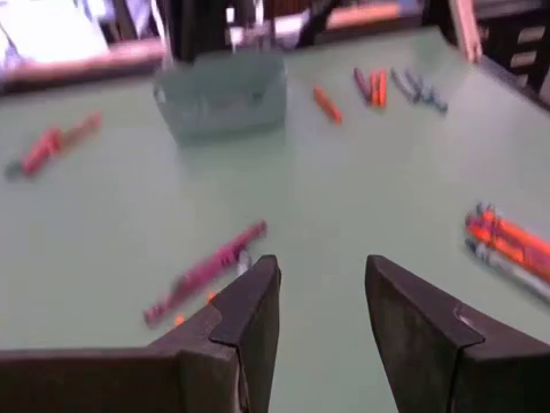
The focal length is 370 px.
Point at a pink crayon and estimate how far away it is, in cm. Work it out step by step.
Position in the image: (207, 270)
Edges: (144, 317), (265, 227)
Size in the image = √((265 - 144)² + (317 - 227)²) = 151 px
Physical size ≈ 12.0 cm
Depth = focal length · physical size / size in the image = 370 · 12.0 / 151 = 29.4 cm
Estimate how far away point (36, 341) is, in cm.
27.2
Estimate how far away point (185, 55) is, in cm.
38.6
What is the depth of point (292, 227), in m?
0.329
